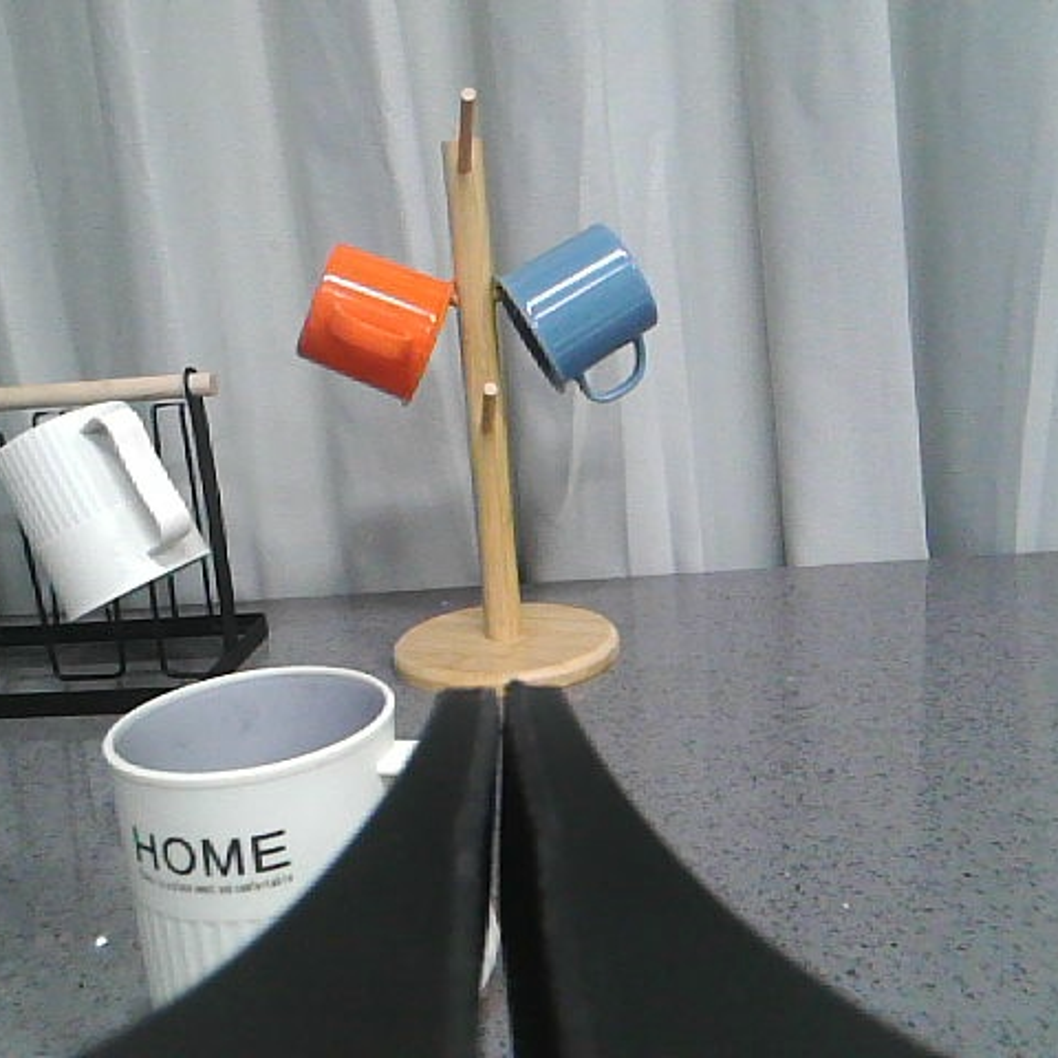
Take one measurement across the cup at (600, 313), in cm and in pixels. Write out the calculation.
Real size ~ 7.3 cm
Edges: (533, 352), (647, 287)
Apparent size = sqrt((647 - 533)**2 + (352 - 287)**2) = 131 px
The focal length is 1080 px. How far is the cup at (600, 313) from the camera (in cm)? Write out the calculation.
Distance from the camera = focal length * real size / apparent size = 1080 * 7.3 / 131 = 60.2 cm
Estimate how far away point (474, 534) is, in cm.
80.3
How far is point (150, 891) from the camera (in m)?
0.294
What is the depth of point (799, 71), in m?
0.705
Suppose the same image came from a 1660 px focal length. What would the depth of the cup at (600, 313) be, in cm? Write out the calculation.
Distance from the camera = focal length * real size / apparent size = 1660 * 7.3 / 131 = 92.5 cm
